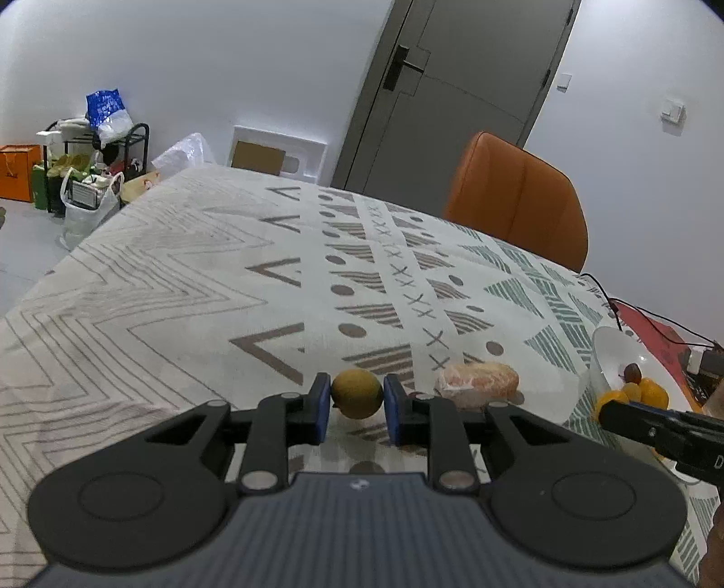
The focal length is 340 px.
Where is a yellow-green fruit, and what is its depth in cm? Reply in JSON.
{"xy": [355, 388], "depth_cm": 13.7}
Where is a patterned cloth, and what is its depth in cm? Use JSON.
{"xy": [232, 284], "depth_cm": 21.9}
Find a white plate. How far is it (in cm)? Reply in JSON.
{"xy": [616, 350], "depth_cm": 29.4}
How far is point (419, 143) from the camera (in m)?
1.48
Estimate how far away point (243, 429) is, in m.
0.09
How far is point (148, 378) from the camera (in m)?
0.14
